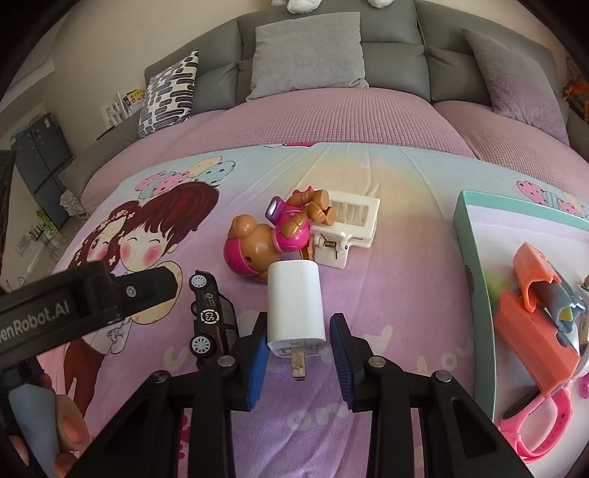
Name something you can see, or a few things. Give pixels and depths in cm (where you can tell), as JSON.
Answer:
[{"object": "white charger plug", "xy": [294, 305], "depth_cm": 10.3}, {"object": "cartoon quilt", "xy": [386, 294], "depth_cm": 13.3}, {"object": "white spring clip", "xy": [350, 227], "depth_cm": 14.3}, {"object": "teal-rimmed tray", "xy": [467, 257], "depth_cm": 12.3}, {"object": "orange toy", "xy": [530, 316]}, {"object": "pink strap", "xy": [545, 418]}]

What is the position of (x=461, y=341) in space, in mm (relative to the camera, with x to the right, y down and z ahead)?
(96, 48, 102)

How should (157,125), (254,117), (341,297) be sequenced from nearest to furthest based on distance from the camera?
(341,297)
(254,117)
(157,125)

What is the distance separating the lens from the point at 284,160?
0.26m

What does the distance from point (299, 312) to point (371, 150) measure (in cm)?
23.2

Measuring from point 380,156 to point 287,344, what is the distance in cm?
23.0

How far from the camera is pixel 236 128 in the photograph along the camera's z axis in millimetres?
425

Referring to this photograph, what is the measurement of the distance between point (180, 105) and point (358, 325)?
1.08 meters

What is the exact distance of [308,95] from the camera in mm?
499

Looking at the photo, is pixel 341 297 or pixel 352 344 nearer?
pixel 352 344

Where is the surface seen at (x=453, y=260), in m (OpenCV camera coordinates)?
(0.111, 0.000, 0.135)

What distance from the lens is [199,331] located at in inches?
4.32

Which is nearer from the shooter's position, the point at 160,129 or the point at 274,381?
the point at 274,381

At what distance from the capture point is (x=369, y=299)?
13.4 cm

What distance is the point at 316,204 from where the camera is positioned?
125 mm

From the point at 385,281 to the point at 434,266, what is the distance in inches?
1.52

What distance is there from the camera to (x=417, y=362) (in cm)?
10.4

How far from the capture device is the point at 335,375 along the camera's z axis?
111 mm
